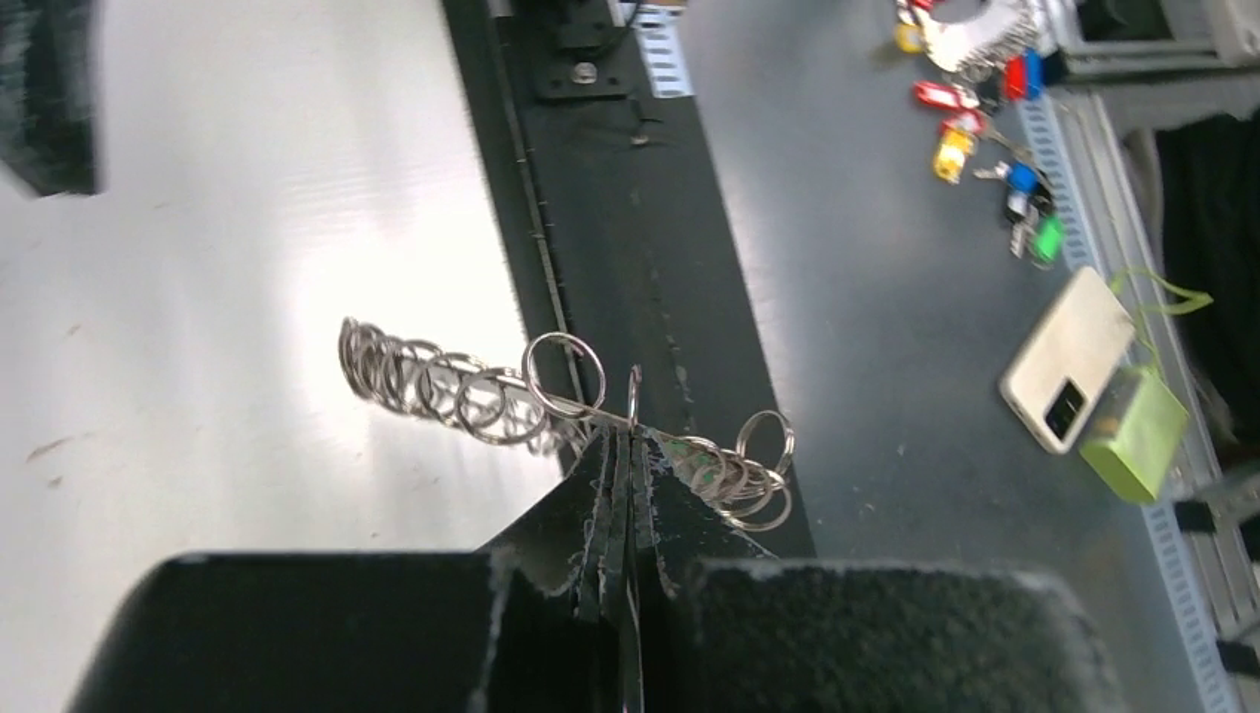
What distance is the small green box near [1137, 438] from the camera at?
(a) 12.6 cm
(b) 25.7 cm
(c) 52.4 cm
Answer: (c) 52.4 cm
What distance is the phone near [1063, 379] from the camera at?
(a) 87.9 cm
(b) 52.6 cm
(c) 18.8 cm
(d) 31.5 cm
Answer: (b) 52.6 cm
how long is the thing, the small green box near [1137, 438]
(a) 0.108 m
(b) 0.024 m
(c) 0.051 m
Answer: (a) 0.108 m
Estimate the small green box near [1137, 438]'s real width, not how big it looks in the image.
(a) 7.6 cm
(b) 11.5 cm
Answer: (a) 7.6 cm
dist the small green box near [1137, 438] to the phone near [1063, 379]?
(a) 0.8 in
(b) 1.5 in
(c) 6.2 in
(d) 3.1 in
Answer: (d) 3.1 in
